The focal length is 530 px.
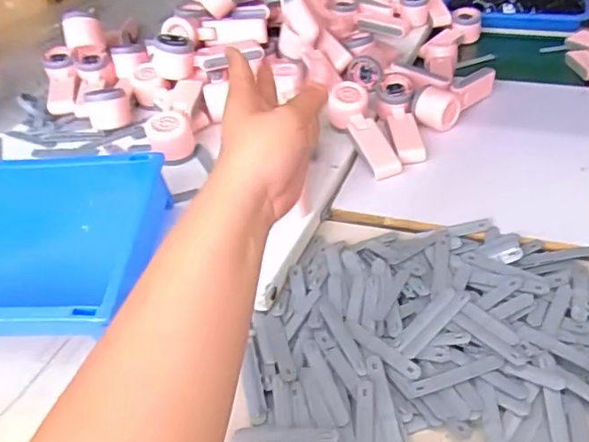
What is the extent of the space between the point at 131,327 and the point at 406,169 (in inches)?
18.21

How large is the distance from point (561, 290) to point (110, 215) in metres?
0.506

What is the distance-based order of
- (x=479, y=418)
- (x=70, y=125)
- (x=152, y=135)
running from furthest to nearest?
(x=70, y=125) > (x=152, y=135) > (x=479, y=418)

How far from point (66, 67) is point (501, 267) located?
31.10 inches

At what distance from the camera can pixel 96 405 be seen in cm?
30.2

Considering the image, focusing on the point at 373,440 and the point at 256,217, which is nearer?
the point at 256,217

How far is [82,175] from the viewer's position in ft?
2.079

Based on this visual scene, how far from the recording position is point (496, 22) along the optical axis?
105.1 centimetres

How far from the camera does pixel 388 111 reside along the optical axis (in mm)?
776

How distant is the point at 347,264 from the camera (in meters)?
0.586

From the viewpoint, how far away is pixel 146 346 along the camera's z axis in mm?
316

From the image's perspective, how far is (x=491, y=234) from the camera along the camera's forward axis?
589 millimetres

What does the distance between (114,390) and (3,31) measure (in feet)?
7.375

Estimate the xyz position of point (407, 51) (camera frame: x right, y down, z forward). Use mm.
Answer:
(214, -318, 976)

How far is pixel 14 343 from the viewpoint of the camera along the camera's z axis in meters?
0.598

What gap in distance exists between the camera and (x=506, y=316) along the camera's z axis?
1.636 ft

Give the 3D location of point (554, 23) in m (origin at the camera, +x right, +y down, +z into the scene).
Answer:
(0.527, -0.400, 1.018)

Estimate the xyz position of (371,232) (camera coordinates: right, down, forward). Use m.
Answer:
(0.097, 0.014, 0.647)

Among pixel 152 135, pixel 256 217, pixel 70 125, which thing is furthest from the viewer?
pixel 70 125

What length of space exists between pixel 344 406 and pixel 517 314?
0.195 m

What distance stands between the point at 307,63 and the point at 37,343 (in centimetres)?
55.6

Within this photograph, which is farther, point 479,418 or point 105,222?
point 105,222

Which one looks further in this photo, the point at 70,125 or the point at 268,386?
the point at 70,125
